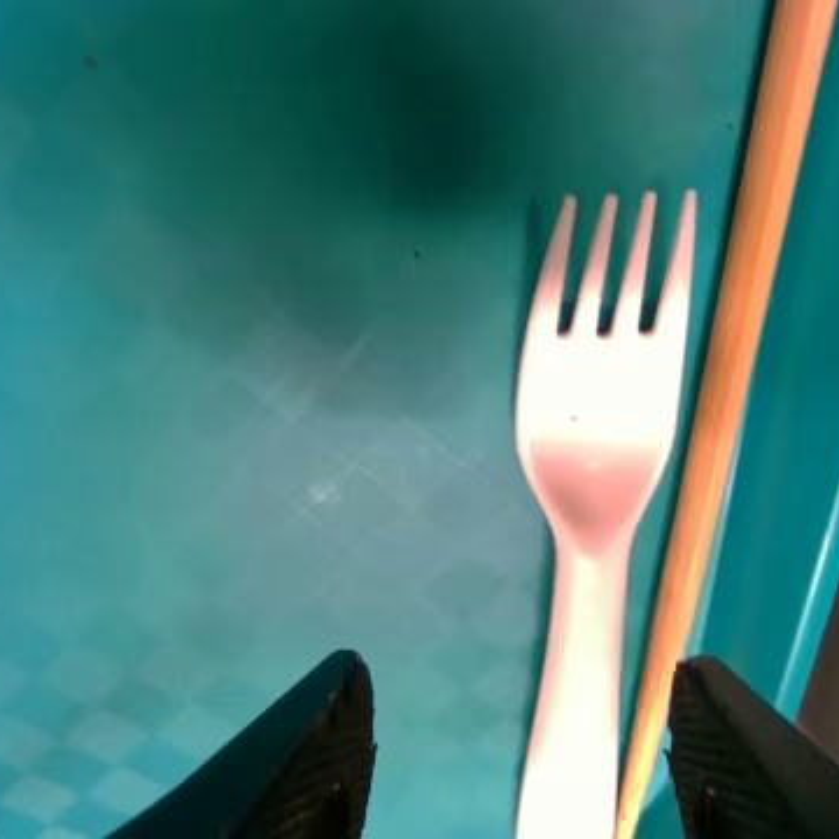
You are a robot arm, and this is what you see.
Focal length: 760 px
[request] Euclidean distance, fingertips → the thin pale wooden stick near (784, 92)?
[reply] around 8.7 centimeters
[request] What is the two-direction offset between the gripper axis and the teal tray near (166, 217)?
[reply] 4.9 centimeters left / 5.3 centimeters up
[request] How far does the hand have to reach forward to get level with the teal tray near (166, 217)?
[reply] around 3.5 centimeters
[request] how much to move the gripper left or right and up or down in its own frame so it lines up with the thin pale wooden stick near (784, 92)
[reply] 3.6 centimeters right / 6.9 centimeters up
